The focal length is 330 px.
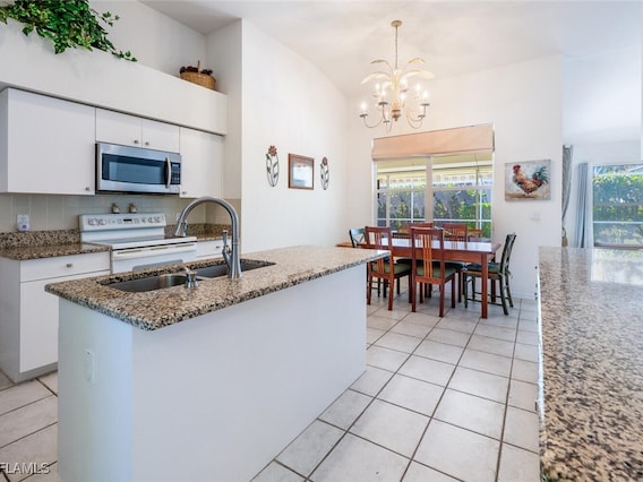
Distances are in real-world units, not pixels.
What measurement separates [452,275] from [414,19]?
8.99 feet

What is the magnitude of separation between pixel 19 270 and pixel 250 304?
6.06 ft

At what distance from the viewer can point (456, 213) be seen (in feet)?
16.2

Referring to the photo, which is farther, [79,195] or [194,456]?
[79,195]

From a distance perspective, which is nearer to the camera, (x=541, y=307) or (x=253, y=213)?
(x=541, y=307)

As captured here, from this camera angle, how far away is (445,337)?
3002 mm

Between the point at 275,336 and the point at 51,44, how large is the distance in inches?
105

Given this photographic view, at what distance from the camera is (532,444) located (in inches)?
64.1

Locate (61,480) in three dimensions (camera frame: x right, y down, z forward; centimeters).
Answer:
(-111, 102, 146)

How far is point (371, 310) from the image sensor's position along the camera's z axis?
385 cm

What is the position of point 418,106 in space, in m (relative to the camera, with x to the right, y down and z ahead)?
(1.45, -2.00, 4.89)

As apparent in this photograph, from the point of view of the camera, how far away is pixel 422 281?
371 centimetres

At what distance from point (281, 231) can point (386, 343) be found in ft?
6.47

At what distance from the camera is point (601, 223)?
6.70 m

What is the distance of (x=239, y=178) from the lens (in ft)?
11.9

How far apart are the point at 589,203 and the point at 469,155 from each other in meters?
4.01

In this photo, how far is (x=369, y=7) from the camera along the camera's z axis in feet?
10.4

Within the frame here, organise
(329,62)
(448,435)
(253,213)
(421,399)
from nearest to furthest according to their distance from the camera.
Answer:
(448,435)
(421,399)
(253,213)
(329,62)

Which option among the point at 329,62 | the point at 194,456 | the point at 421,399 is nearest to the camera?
the point at 194,456

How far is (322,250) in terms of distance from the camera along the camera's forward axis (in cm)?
235

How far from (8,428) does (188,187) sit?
2247 millimetres

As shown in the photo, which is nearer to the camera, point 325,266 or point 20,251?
point 325,266

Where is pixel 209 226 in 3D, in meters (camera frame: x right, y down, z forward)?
(-1.30, -0.17, 3.93)
